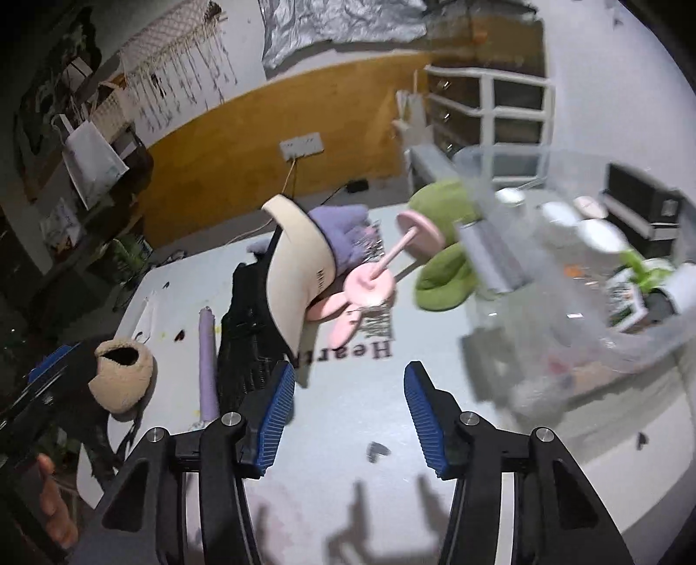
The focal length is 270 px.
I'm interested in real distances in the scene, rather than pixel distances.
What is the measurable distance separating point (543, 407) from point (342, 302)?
30.9 cm

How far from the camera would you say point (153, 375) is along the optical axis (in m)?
0.377

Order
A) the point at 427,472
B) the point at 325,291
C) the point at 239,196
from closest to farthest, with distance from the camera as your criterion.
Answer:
the point at 427,472 → the point at 325,291 → the point at 239,196

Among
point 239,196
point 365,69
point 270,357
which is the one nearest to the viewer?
point 270,357

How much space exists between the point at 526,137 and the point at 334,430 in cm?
68.8

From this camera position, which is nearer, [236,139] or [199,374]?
[199,374]

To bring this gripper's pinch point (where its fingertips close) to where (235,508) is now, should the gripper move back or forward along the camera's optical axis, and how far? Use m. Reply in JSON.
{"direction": "back", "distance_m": 0.082}

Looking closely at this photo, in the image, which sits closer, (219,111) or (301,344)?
(301,344)

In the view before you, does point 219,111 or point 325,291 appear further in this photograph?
point 219,111

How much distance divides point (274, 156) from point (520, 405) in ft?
3.595

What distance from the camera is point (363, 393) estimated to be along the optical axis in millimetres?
312

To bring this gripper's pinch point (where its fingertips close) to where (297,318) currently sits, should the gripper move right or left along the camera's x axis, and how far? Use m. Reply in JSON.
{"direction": "left", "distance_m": 0.066}

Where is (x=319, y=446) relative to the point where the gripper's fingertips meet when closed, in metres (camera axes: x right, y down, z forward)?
(-0.036, 0.135, 0.147)

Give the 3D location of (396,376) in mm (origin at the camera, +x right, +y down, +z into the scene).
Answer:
(58, 96, 317)

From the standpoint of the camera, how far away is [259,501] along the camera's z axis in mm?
237

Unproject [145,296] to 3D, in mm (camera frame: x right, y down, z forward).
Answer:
(-512, -4, 533)

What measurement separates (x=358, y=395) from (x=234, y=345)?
0.181 meters

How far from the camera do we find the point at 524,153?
276 millimetres

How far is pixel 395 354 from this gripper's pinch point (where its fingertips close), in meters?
0.218

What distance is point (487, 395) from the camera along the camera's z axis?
276 mm

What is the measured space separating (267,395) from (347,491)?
0.225 meters

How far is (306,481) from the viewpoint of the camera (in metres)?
0.250

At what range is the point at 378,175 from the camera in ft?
3.505

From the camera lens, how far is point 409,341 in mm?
343

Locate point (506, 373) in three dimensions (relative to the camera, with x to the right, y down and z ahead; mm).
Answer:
(193, 93, 282)

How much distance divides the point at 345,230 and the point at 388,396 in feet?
0.885

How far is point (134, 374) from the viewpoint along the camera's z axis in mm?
325
